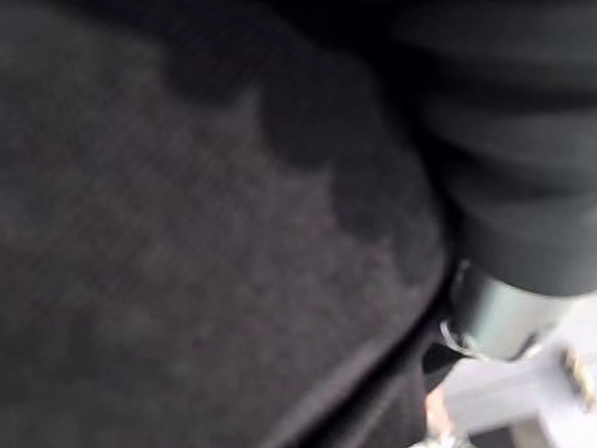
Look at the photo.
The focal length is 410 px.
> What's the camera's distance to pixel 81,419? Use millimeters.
60 mm.
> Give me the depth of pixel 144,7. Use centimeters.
That's 5.9 cm.
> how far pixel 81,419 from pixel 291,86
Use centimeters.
It comes to 6.1 cm.
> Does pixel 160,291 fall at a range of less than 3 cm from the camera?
No.
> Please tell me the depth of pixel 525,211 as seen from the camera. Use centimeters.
The depth is 6.8 cm.
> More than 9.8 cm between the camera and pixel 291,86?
No.
